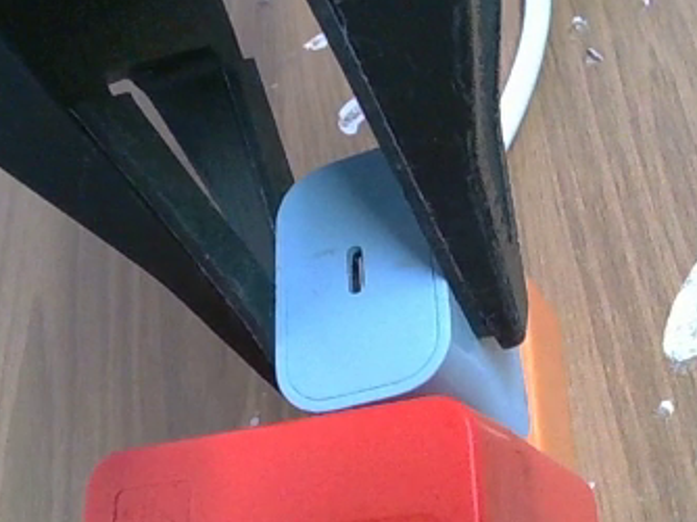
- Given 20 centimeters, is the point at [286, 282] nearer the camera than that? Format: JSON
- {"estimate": true}
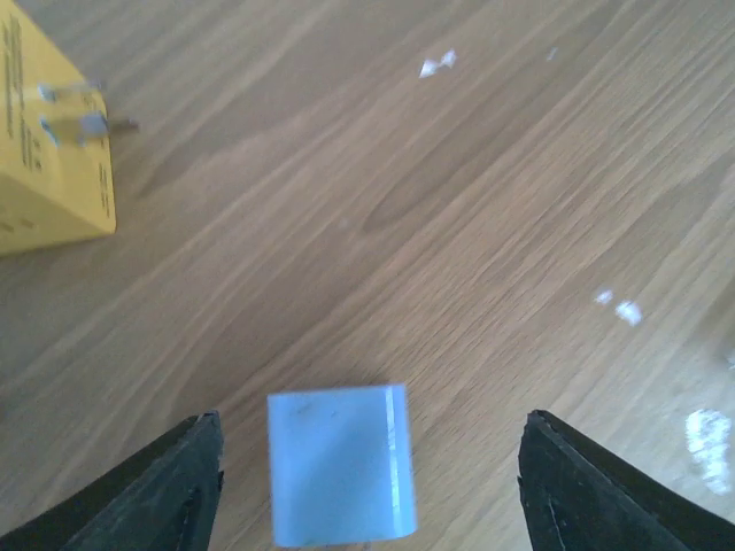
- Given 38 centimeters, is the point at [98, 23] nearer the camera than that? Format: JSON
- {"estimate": true}
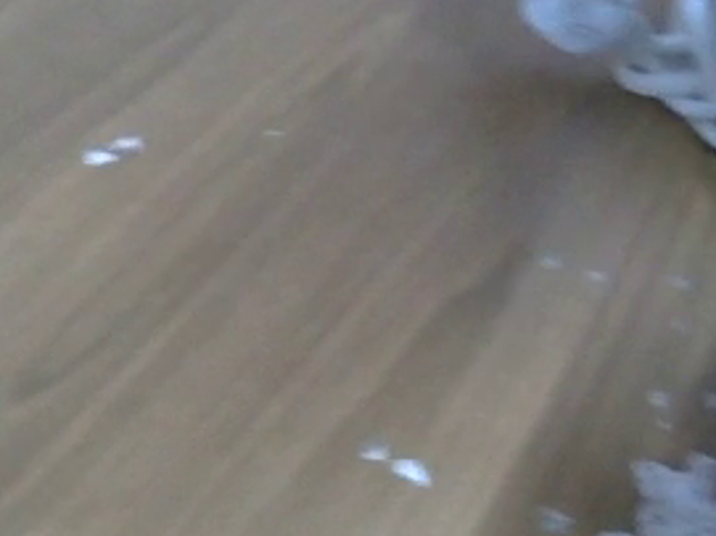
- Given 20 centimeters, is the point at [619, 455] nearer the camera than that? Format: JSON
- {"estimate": false}
